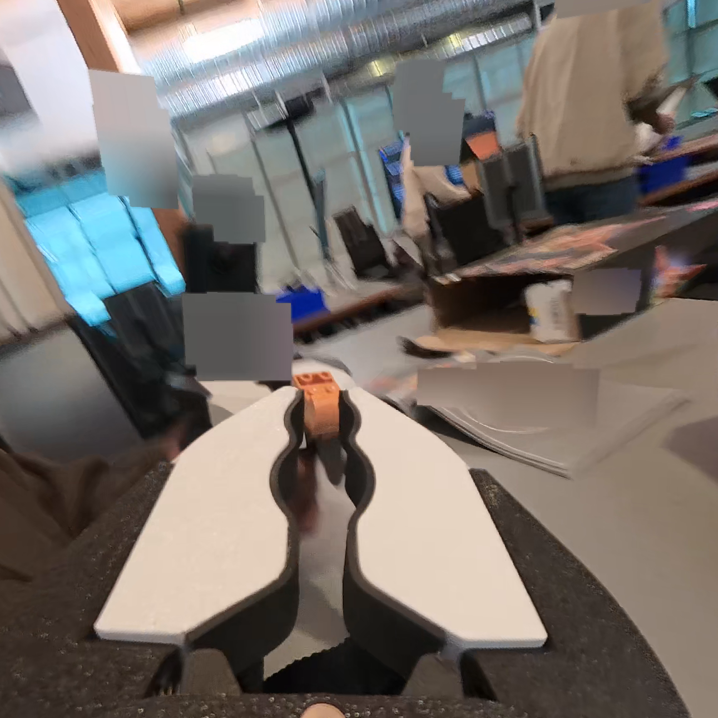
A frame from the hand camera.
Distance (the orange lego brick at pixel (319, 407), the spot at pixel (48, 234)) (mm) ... 5509
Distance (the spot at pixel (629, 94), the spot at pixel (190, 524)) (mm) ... 2247
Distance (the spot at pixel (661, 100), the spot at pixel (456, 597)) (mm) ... 2332
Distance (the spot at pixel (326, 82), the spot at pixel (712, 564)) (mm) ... 6105
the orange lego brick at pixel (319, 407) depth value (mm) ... 159
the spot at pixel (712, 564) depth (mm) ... 206
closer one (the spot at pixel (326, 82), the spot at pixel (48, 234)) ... spot at pixel (48, 234)
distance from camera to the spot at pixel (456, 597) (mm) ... 66
